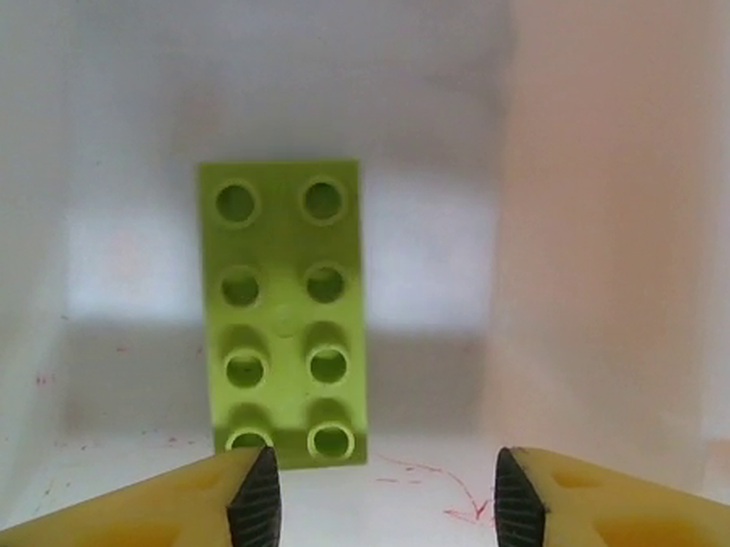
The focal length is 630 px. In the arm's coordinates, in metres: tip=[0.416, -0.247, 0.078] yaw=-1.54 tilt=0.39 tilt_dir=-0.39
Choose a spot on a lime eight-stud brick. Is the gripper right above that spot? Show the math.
Lime eight-stud brick: pixel (282, 311)
Where the gripper would land: (357, 396)
Gap right in the picture ≈ -0.014 m
Gap up in the picture ≈ 0.019 m
Picture right, in the arm's axes = (cos(yaw), sin(yaw)) = (cos(-1.54), sin(-1.54)) = (0.031, -1.000)
Picture up, in the arm's axes = (-sin(yaw), cos(yaw)) = (1.000, 0.031)
Move = gap right * picture right + gap up * picture up = -0.014 * (0.031, -1.000) + 0.019 * (1.000, 0.031) = (0.019, 0.015) m
Goal = tip + move = (0.416, -0.247) + (0.019, 0.015) = (0.435, -0.232) m
Length of the move = sqrt(0.019^2 + 0.015^2) = 0.024 m
Lined up (within 0.02 m)? 0.024 >= 0.02, so no
